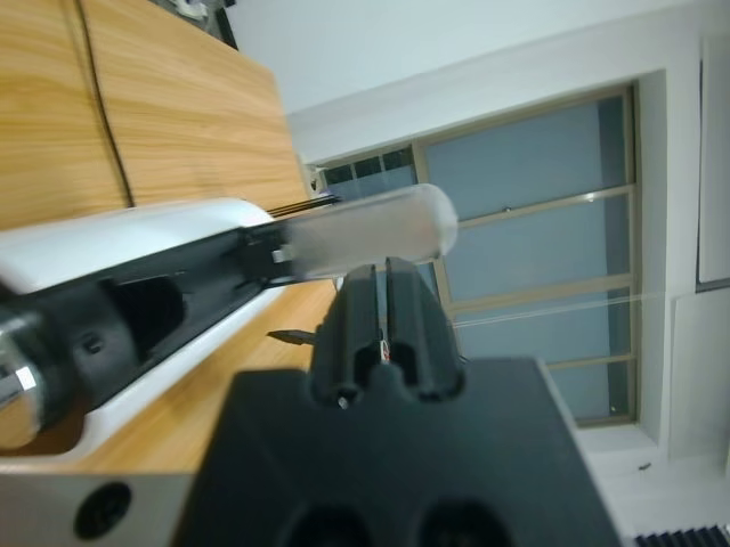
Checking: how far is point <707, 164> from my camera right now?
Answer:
Around 2.13 meters.
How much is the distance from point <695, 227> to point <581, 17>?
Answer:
Best guess: 1.56 meters.
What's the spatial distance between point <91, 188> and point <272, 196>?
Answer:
Best guess: 0.43 meters.
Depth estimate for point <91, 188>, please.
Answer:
Looks like 0.36 meters.
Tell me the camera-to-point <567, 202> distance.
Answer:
Its depth is about 2.54 meters.
